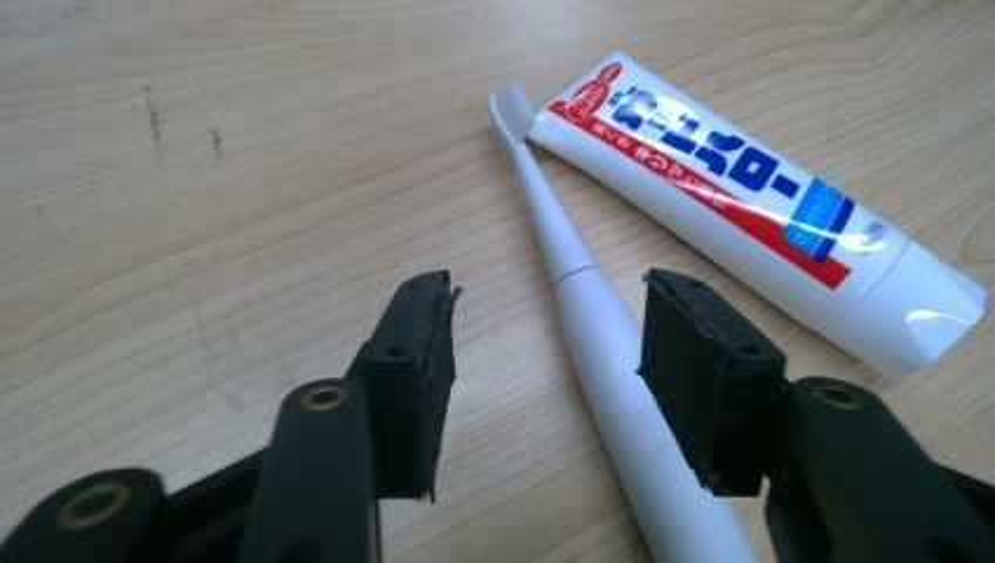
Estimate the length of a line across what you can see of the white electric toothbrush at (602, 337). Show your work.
Physical span ≈ 2.2 cm
Edges: (569, 354), (634, 322)
Span in pixels = √((634 - 569)² + (354 - 322)²) = 72 px
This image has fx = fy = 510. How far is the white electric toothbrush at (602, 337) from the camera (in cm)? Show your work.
Distance from the camera = focal length × physical span / span in pixels = 510 × 2.2 / 72 = 15.6 cm
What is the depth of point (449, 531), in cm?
14.6
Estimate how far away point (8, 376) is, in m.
0.156
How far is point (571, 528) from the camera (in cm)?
14.8
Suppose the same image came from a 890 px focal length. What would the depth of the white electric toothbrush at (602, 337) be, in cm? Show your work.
Distance from the camera = focal length × physical span / span in pixels = 890 × 2.2 / 72 = 27.2 cm
